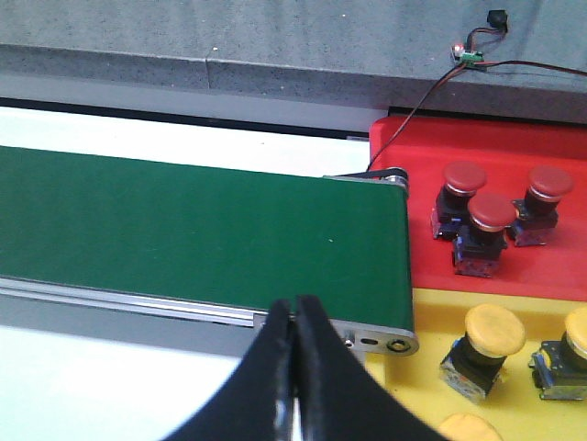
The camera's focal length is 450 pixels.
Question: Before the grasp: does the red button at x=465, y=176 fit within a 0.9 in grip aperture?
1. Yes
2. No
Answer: 2.

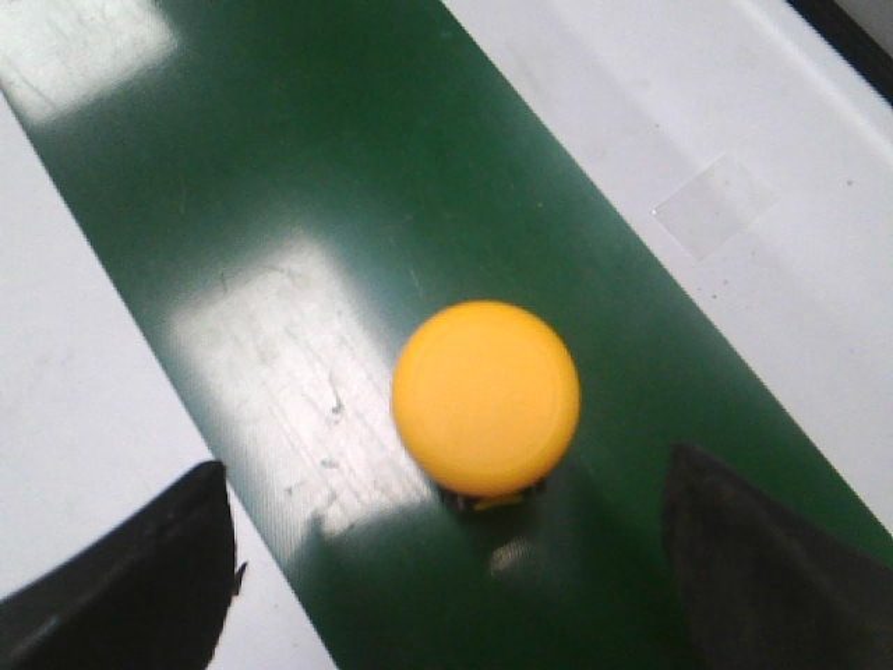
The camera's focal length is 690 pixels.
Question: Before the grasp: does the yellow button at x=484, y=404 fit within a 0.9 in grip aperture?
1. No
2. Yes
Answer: 1.

